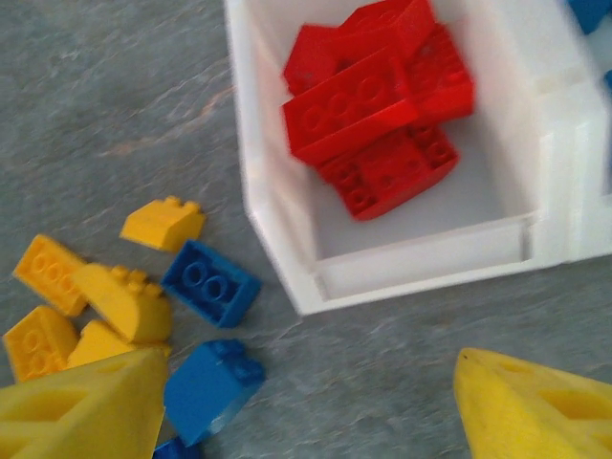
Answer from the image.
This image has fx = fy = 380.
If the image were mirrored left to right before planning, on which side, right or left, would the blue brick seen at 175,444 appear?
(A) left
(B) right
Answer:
B
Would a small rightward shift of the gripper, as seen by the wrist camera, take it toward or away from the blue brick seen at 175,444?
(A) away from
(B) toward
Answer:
A
